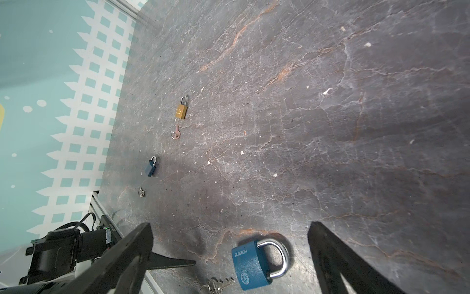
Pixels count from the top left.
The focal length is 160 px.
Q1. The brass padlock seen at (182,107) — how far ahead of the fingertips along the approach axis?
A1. 24.8 centimetres

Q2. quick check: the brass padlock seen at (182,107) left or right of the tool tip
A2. left

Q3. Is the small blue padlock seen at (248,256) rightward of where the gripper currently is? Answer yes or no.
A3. yes

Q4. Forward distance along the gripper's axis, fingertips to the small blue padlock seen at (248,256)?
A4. 4.1 centimetres

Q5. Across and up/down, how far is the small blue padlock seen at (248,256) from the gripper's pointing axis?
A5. right: 2.0 centimetres and down: 9.1 centimetres

